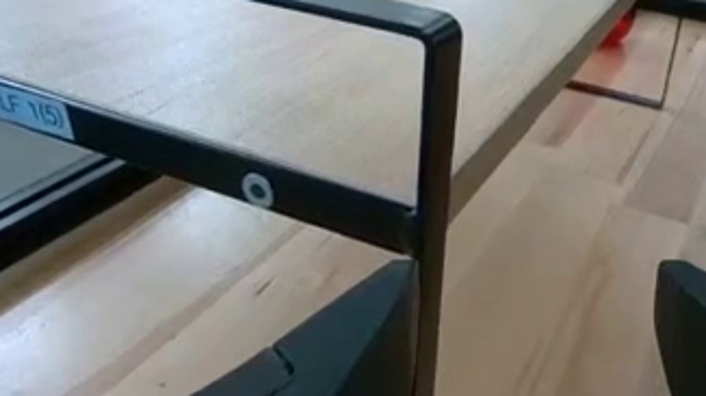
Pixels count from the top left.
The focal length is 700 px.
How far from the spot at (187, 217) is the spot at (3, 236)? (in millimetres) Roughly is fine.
79
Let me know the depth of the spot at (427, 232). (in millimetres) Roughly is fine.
123
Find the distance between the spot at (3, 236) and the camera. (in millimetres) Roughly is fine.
353
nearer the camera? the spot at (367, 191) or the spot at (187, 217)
spot at (367, 191)
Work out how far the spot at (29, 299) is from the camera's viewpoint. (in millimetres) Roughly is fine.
327
